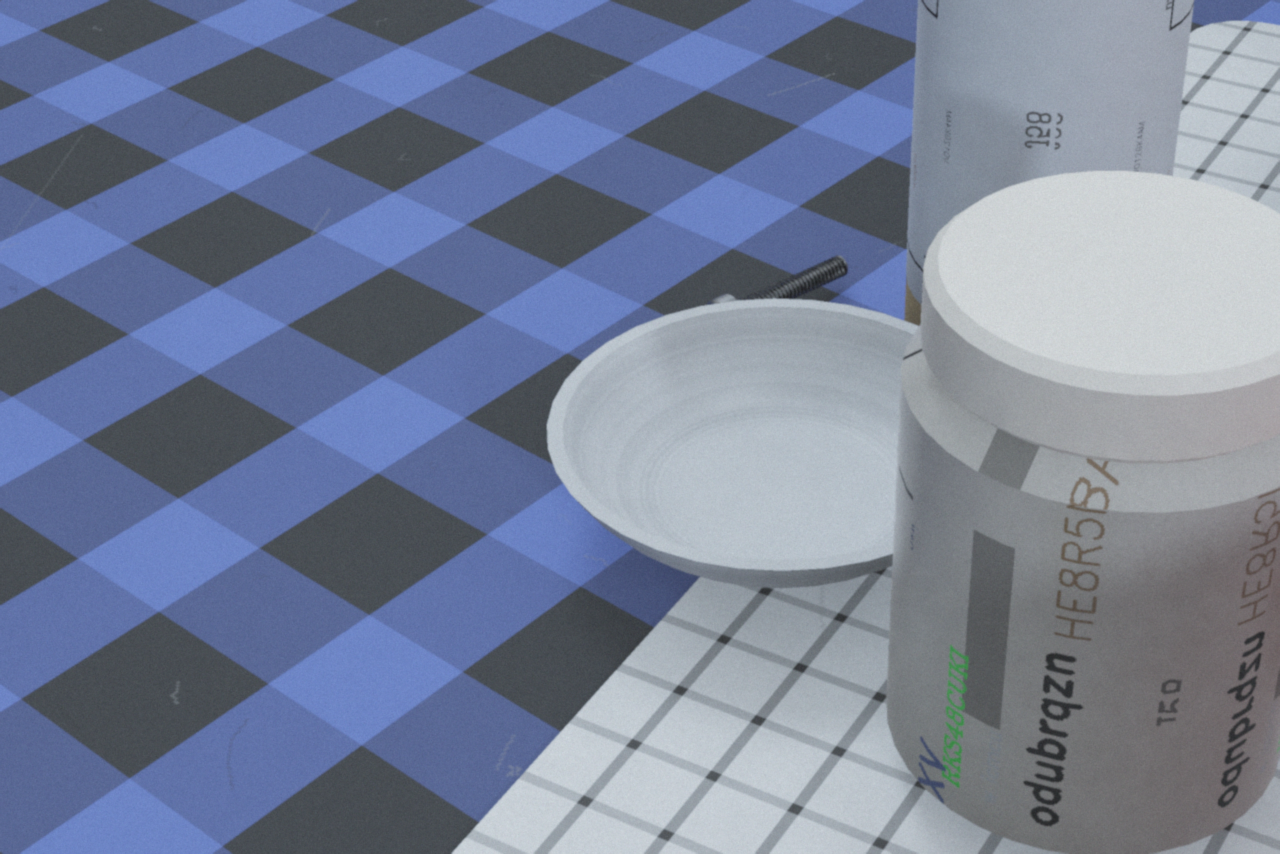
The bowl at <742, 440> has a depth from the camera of 45 cm.
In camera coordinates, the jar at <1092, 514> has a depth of 32 cm.
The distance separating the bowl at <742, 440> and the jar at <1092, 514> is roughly 14 cm.
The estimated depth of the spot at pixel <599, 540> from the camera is 44 cm.
